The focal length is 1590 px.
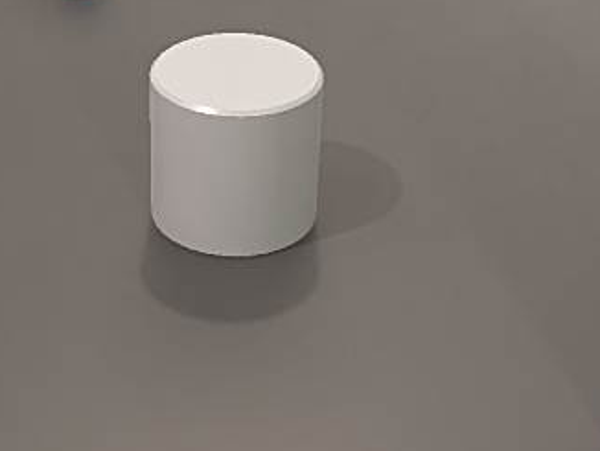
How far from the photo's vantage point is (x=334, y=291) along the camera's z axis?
17.20 inches

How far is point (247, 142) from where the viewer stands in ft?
1.402

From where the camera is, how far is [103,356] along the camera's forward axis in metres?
0.409

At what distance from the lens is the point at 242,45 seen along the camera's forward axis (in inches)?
17.91

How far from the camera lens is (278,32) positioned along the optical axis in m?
0.569

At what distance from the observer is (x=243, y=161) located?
43.0 centimetres

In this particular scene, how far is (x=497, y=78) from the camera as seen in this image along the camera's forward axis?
54.5cm

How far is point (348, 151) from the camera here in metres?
0.500
